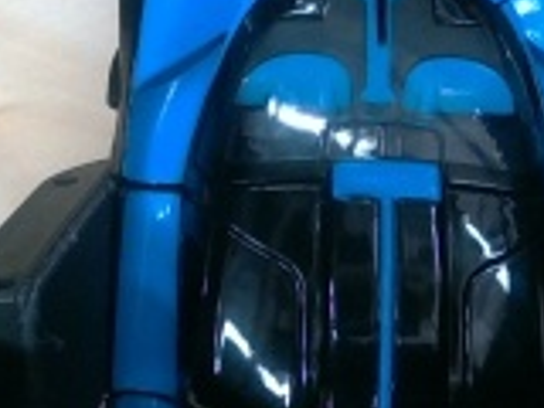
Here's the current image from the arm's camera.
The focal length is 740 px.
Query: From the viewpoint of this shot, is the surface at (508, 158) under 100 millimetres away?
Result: yes
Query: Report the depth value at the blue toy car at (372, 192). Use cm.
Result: 8.1 centimetres
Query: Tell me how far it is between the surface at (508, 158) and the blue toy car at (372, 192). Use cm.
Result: 1.7 centimetres
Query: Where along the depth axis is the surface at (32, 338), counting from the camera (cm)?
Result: 6.4 centimetres
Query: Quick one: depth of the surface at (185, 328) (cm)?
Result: 8.4 centimetres
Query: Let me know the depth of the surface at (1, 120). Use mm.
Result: 137 millimetres
